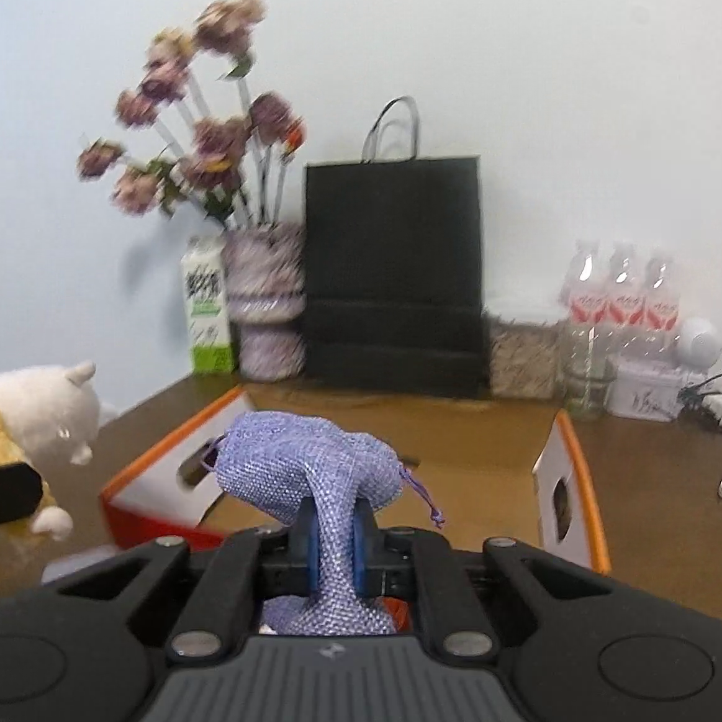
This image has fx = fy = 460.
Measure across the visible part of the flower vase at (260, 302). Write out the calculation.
True size ≈ 12.2 cm
Endpoints: (228, 303), (304, 301)
Size in the image = √((304 - 228)² + (303 - 301)²) = 76 px
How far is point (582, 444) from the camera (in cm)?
48.5
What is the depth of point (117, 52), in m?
0.713
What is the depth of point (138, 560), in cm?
8.0
